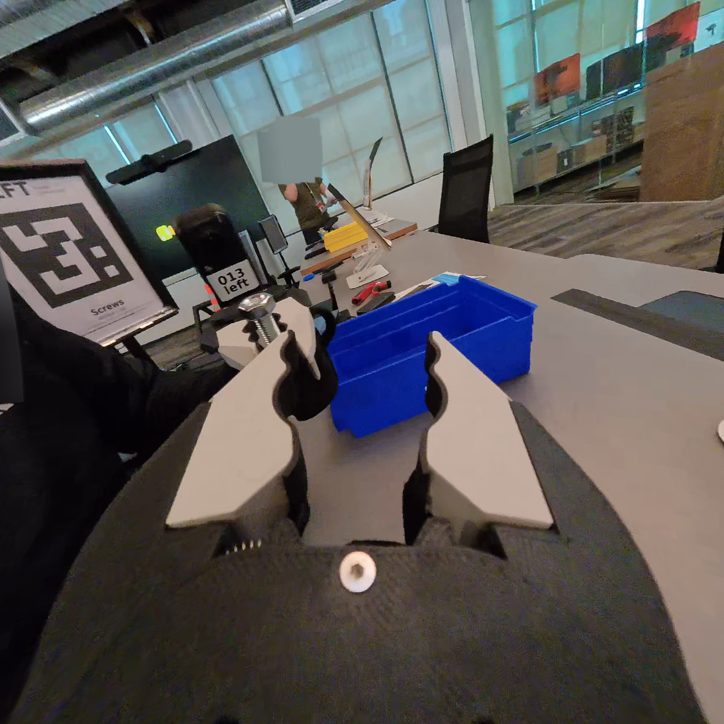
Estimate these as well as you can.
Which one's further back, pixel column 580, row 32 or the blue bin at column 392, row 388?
pixel column 580, row 32
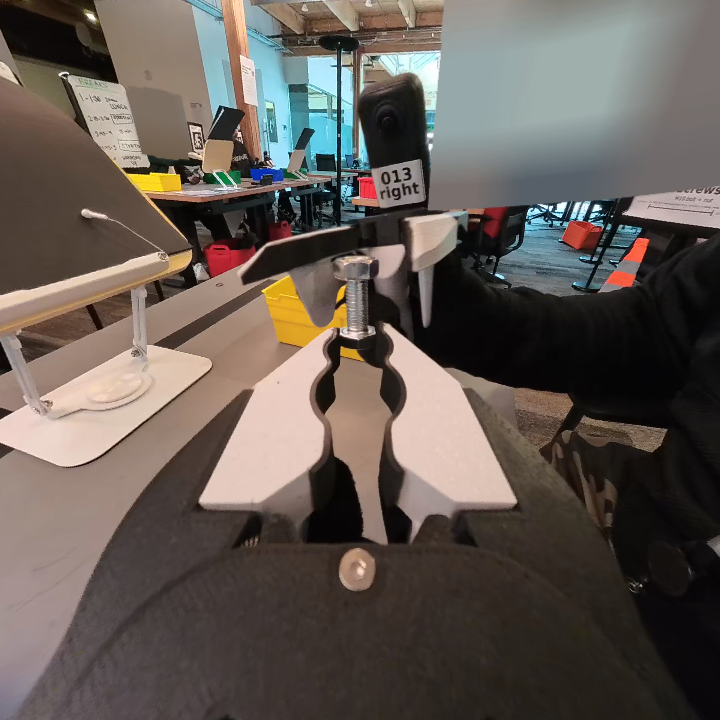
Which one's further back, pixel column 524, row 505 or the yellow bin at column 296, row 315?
the yellow bin at column 296, row 315
